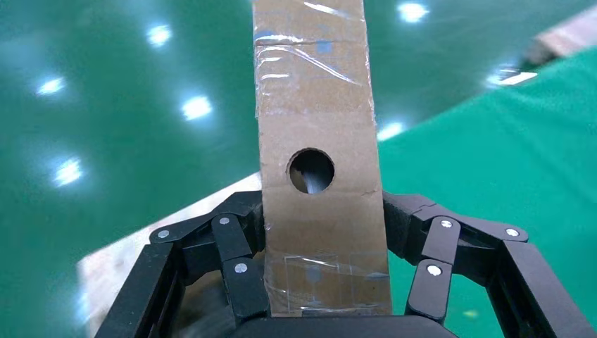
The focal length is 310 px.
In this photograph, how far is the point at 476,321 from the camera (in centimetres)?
54.1

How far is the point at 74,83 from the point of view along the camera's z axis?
0.749 meters

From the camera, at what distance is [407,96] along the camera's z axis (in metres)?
0.698

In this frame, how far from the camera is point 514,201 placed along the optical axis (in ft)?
1.983

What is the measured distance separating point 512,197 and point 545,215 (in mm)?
65

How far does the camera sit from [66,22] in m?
0.816

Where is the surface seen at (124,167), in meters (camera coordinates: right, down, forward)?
(-0.385, -0.011, 0.670)

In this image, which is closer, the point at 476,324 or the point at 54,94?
the point at 476,324

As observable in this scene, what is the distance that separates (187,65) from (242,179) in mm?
336

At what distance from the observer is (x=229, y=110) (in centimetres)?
70.5

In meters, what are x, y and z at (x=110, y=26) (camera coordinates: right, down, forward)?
(-0.502, -0.389, 0.805)

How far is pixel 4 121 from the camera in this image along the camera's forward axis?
72.0 cm

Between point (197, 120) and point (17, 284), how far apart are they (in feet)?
1.568

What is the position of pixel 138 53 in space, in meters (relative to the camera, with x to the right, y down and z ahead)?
(-0.407, -0.301, 0.770)

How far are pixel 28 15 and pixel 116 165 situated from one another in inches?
21.80

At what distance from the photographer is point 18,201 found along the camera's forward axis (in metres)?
0.653

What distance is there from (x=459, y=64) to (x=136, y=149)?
0.771m

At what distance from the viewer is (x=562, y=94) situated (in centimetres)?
67.7

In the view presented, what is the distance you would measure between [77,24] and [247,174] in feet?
2.131
